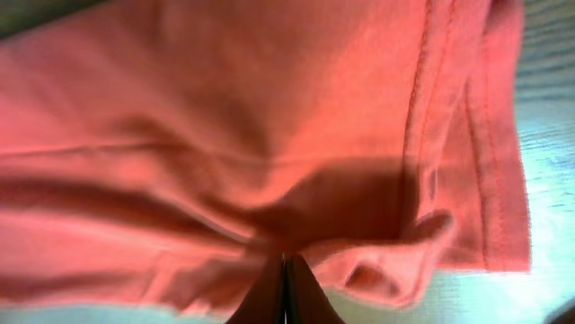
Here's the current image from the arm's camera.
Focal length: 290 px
| pixel (309, 163) z distance from camera | 11.9 centimeters |
| pixel (289, 114) depth (from camera) | 10.8 centimeters |
| distance from camera to pixel (80, 54) | 11.7 centimeters |
| Distance (pixel (505, 255), pixel (309, 163)) | 8.5 centimeters |
| distance pixel (482, 207) to pixel (80, 54) | 17.2 centimeters |
| depth reading for pixel (482, 207) | 11.3 centimeters |
| distance from pixel (359, 138) to pixel (289, 114) | 2.9 centimeters |
| camera range to pixel (507, 114) | 10.2 centimeters |
